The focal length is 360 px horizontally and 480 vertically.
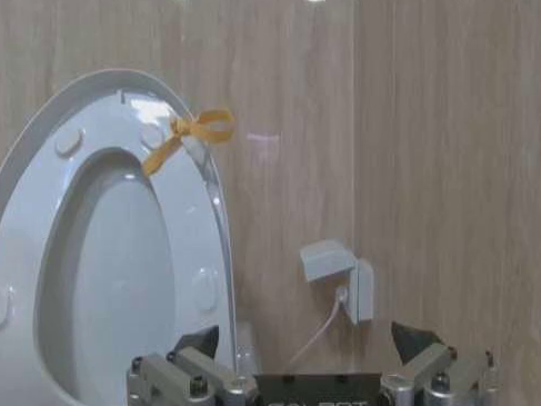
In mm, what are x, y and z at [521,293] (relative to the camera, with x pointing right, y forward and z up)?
(250, 337, -67)

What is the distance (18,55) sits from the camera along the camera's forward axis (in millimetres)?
846

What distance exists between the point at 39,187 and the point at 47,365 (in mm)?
205

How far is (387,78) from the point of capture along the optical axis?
2.233ft

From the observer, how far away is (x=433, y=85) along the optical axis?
51.2 cm

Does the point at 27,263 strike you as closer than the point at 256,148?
Yes

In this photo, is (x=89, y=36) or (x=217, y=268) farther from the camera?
(x=89, y=36)

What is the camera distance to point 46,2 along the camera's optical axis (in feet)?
2.778

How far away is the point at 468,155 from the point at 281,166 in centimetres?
50.9

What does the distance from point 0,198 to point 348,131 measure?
69.9cm

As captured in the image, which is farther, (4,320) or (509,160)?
(4,320)

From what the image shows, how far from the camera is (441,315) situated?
484 mm

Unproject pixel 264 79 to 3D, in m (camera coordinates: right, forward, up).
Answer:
(-0.012, 0.882, 0.223)

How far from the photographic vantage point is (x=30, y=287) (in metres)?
0.545

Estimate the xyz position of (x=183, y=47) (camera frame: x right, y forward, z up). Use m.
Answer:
(-0.202, 0.869, 0.273)

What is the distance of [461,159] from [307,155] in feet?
1.563

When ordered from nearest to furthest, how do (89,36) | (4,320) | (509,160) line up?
(509,160) → (4,320) → (89,36)

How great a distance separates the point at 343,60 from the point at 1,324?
0.777 meters

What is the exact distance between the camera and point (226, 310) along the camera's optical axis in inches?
20.90

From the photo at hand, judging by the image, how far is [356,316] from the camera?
2.440ft

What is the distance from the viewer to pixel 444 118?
481 millimetres

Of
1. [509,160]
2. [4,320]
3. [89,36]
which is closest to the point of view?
[509,160]

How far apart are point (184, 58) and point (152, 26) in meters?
0.089
